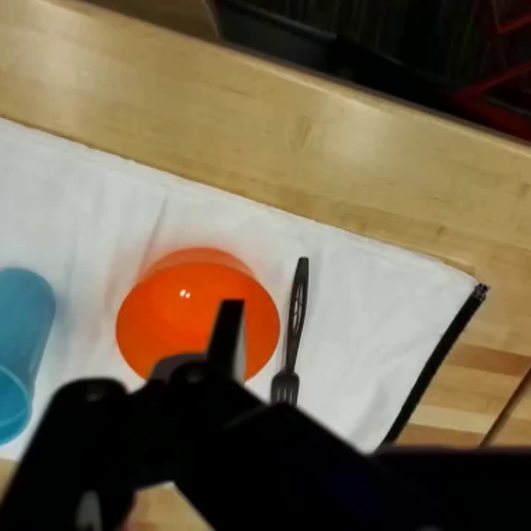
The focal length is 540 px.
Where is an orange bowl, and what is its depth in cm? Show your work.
Location: (172, 317)
Edges: (118, 312), (278, 313)
Apparent size = √((278 - 118)² + (313 - 312)²) = 160 px
True size ≈ 11.8 cm
Depth = focal length × true size / apparent size = 540 × 11.8 / 160 = 39.8 cm
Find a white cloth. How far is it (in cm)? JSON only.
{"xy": [371, 324], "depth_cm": 46.3}
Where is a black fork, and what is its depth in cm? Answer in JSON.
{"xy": [292, 339], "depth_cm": 44.8}
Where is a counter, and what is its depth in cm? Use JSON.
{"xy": [304, 169], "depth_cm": 39.6}
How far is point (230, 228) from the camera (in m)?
0.406
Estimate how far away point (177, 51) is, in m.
0.348
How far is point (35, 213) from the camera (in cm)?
38.1
